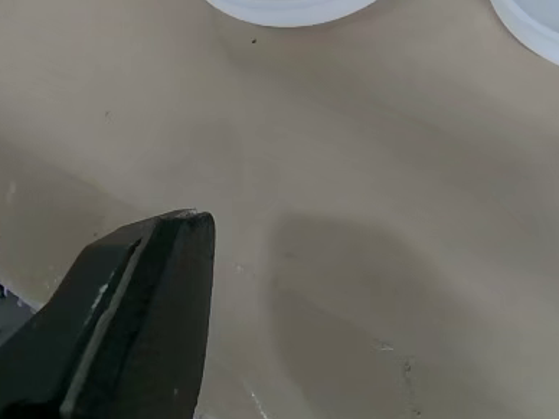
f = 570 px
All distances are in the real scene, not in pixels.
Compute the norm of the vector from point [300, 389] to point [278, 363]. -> Around 0.7 cm.
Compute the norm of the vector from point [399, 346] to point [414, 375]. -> Around 0.7 cm.
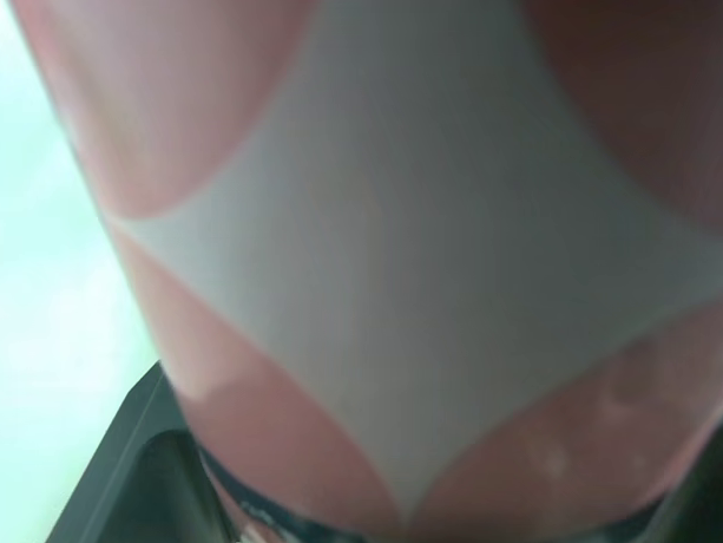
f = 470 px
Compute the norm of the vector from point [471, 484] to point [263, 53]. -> Around 4.8 cm.
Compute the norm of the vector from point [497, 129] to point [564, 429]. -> Around 3.3 cm.
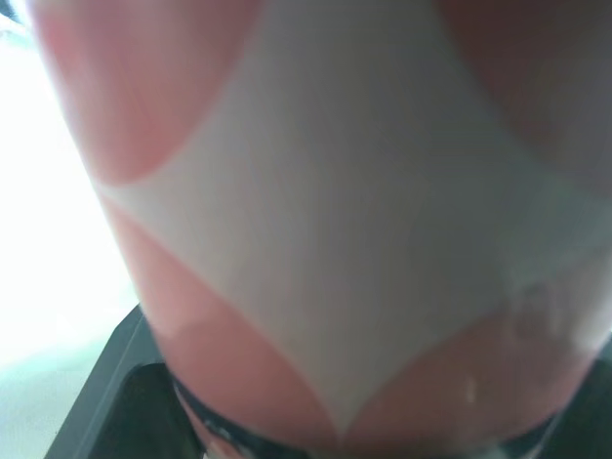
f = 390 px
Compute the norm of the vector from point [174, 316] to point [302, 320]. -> Around 2.2 cm.
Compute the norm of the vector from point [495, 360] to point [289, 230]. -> Around 3.7 cm.
